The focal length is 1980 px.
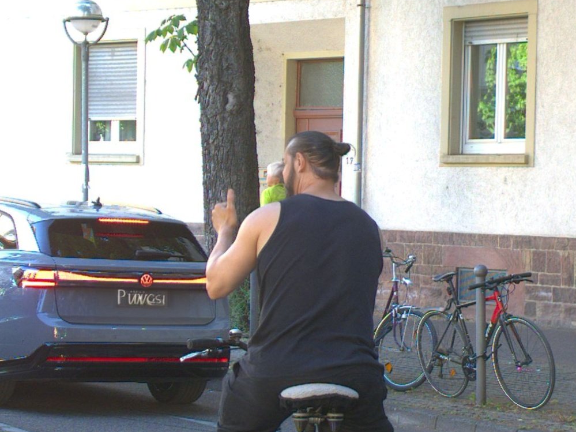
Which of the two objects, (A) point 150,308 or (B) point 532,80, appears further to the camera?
(B) point 532,80

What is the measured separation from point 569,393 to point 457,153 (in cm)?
916

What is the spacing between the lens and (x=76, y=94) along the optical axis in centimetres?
2763

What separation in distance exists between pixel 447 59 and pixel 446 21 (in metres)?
0.44

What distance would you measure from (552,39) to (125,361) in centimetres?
914

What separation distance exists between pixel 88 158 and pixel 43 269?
13598mm

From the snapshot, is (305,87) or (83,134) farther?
(83,134)

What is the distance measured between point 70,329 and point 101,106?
1023 centimetres

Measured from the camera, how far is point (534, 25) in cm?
2201

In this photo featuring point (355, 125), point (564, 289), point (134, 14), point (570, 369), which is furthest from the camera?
point (134, 14)

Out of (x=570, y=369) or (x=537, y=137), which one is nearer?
(x=570, y=369)

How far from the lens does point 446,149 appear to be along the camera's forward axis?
899 inches

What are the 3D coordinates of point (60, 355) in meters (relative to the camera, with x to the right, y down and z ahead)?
(-1.57, 0.95, 13.66)

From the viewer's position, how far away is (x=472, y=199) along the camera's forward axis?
2251cm

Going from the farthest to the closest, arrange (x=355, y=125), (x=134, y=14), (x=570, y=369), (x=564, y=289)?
(x=134, y=14) → (x=355, y=125) → (x=564, y=289) → (x=570, y=369)

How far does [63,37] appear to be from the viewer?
27.8 metres

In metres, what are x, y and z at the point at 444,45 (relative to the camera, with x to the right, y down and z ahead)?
(1.82, -1.96, 22.89)

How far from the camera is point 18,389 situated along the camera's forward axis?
558 inches

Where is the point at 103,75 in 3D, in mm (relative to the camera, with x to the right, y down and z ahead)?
(-2199, -1663, 23642)

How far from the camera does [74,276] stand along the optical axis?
13.7 metres

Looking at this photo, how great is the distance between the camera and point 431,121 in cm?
2300

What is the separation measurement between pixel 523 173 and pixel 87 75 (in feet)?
25.9

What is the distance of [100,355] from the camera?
13751mm
